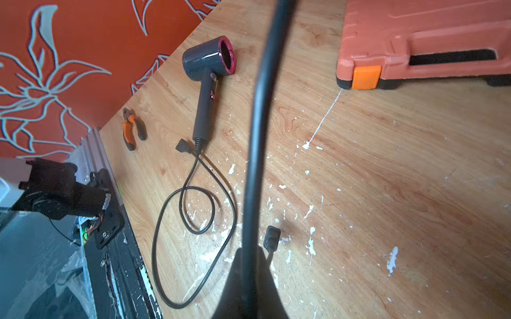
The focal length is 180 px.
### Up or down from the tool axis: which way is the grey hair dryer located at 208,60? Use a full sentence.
In the gripper's own frame, pointing straight at the grey hair dryer located at 208,60 requires the gripper to move up.

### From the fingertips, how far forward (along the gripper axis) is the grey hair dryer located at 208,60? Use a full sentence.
To be level with the grey hair dryer located at 208,60, the gripper must still advance 38.5 cm.

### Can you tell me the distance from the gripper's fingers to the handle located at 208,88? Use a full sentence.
The gap from the gripper tips to the handle located at 208,88 is around 37.1 cm.

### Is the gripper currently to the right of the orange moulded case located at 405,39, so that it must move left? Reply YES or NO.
NO

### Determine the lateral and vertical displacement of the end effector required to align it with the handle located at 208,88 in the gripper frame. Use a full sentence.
The in-plane displacement from the gripper axis to the handle located at 208,88 amounts to 9.6 cm left and 3.5 cm up.

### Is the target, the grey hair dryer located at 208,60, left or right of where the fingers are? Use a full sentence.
In this image, the grey hair dryer located at 208,60 sits on the gripper's left.

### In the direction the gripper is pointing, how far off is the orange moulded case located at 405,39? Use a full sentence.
The remaining forward travel before the fingers are even with the orange moulded case located at 405,39 is 22.8 cm.

